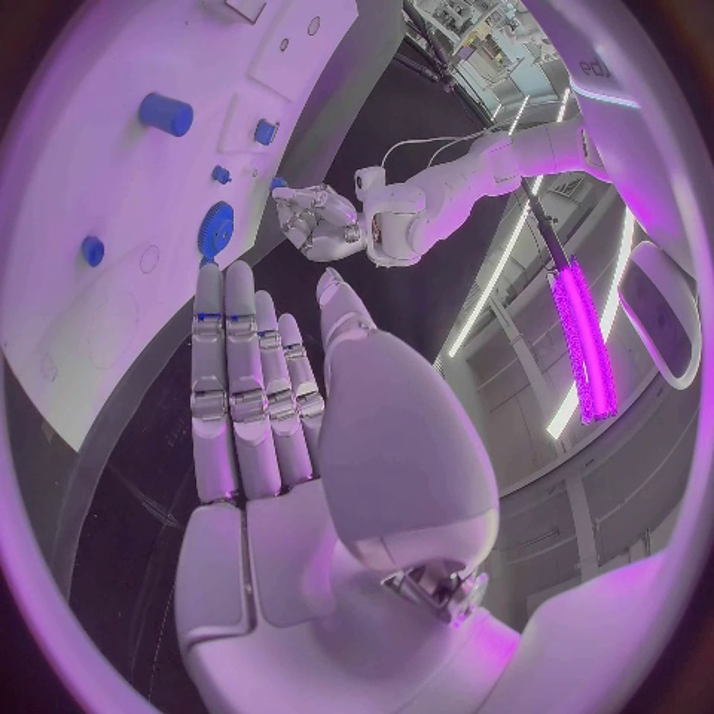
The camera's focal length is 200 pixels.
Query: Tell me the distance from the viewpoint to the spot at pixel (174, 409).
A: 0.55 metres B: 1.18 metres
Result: A: 0.55 metres
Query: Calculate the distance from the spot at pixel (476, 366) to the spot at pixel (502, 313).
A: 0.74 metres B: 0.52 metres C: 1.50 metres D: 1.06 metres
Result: A: 0.74 metres
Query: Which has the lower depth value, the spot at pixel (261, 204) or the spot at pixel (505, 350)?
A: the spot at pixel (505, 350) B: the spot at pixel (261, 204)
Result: B: the spot at pixel (261, 204)
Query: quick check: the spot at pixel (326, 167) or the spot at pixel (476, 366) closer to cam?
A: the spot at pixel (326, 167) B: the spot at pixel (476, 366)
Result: A: the spot at pixel (326, 167)
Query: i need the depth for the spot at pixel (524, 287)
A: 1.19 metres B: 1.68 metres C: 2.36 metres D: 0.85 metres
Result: C: 2.36 metres
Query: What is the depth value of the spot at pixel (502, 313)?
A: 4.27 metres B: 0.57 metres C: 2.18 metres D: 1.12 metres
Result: C: 2.18 metres
